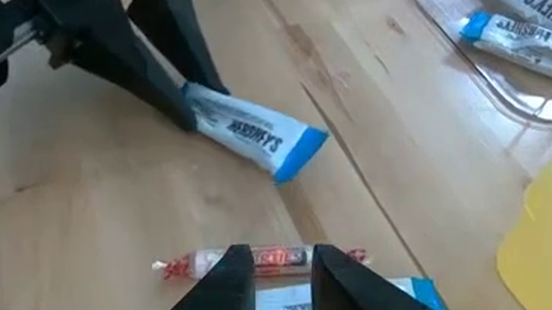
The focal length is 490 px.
What is the distance between the camera and the spot at (227,96)? (Unit: millimeters) Format: JSON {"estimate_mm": 265}
What depth would a depth sensor at the camera report for the spot at (196,158)? (Unit: millimeters) Format: JSON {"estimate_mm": 254}
Need the closer of the spot at (183,249) and the spot at (317,50) to the camera. Format: JSON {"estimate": "spot at (183,249)"}
The spot at (396,140): how much farther than the spot at (79,306)? (Unit: millimeters) Format: JSON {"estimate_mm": 77}
How far does the camera sit from the spot at (186,113)? (Unit: millimeters) Format: JSON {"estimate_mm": 257}
Give the 3D distance separating the spot at (186,113) and the spot at (196,158). (Unit: millimeters) Format: JSON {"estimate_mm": 25}
